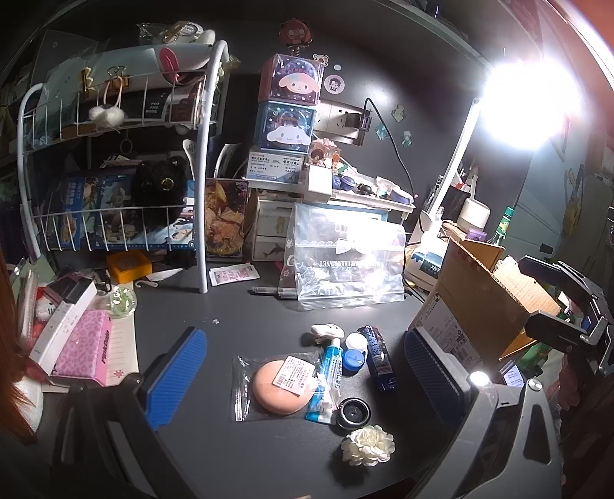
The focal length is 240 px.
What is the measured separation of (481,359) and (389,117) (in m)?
0.582

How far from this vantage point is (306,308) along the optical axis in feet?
1.222

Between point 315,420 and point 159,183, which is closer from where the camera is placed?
point 315,420

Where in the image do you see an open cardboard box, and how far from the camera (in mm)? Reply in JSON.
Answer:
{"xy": [480, 307], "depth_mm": 216}

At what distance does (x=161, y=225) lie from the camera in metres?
0.298

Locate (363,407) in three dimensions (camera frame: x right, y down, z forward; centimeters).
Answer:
(7.0, 17.6, 23.5)

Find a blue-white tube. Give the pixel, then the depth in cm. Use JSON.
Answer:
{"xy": [330, 369], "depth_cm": 27.5}

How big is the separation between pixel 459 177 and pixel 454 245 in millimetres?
502

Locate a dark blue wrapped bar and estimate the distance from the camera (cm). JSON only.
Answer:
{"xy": [378, 357], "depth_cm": 29.8}

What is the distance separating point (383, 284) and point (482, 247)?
202 mm

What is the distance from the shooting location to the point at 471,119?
14.79 inches

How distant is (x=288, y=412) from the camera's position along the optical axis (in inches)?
8.66

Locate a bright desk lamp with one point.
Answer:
[533,104]

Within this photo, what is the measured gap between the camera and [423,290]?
0.484 meters

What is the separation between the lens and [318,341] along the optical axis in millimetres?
320

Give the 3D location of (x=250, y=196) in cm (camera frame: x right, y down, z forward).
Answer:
(-10.1, -11.5, 41.4)

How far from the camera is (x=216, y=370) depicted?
0.253m

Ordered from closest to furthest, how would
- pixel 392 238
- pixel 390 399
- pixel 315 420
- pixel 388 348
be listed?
pixel 315 420, pixel 390 399, pixel 388 348, pixel 392 238

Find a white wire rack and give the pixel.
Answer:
(115, 173)

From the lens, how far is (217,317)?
324mm

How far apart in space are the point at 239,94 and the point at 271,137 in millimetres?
200

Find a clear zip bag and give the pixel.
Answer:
(345,265)

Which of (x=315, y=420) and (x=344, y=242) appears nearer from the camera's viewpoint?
(x=315, y=420)
